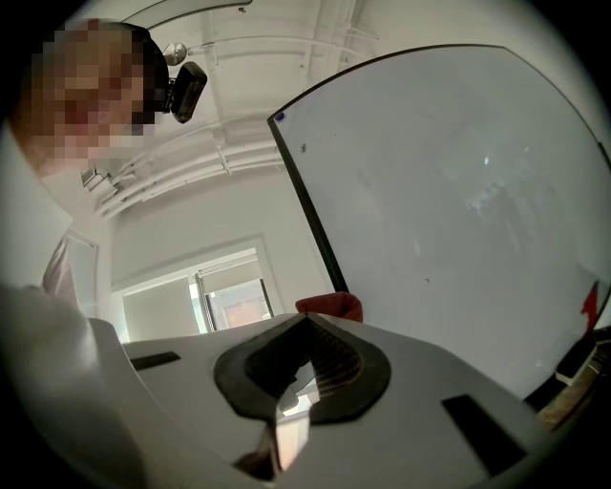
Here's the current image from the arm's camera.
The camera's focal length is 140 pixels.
Of the two, pixel column 343, row 253 and pixel column 226, row 287, the one nearest the camera is pixel column 343, row 253.
Between pixel column 252, row 228 and pixel column 357, row 287, the object deeper in the scene is pixel column 252, row 228.
Between pixel column 247, row 211 and pixel column 252, row 228, the distance is 0.22 metres.
Ranking pixel column 247, row 211 and pixel column 308, row 157 by depth, the farther comes out as pixel column 247, row 211.
distance from pixel column 226, row 287 to pixel column 308, row 157 is roughly 1.61 metres
A straight line from pixel column 357, row 287 to pixel column 245, row 187 would be 1.82 metres long.
